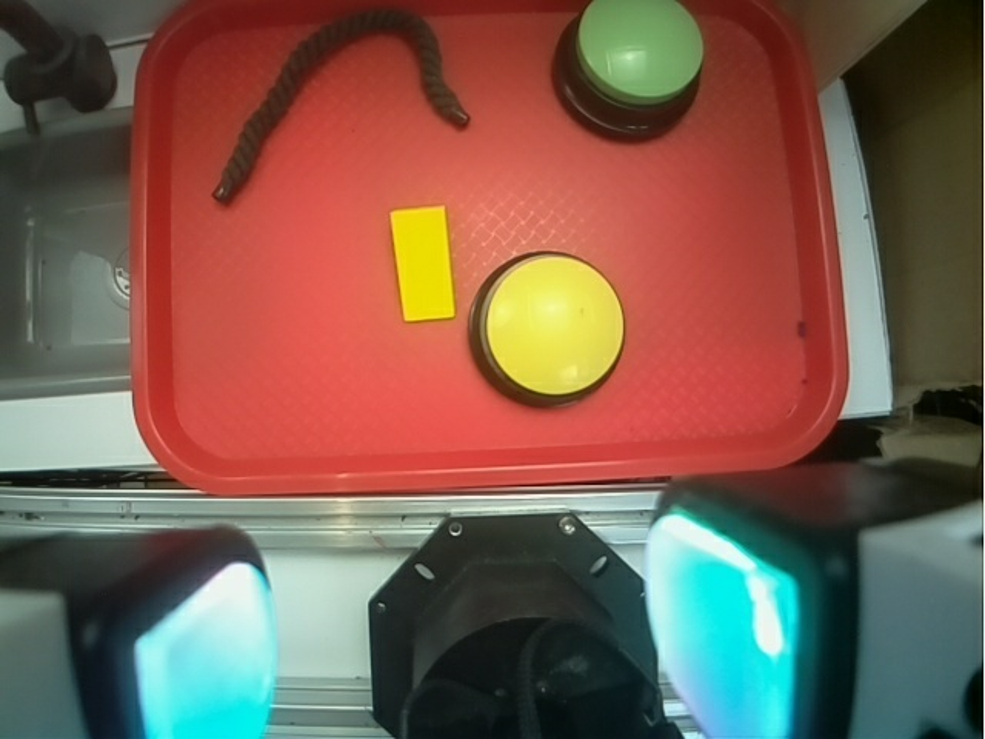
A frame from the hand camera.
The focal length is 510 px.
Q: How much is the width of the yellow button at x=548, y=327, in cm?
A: About 7.4 cm
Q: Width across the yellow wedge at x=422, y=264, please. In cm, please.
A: About 3.1 cm
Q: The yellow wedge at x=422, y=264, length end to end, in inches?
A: About 2.5 in
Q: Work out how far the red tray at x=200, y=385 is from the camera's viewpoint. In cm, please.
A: About 28.6 cm
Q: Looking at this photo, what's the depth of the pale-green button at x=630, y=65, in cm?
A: About 26.4 cm
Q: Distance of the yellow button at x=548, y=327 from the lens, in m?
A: About 0.263 m
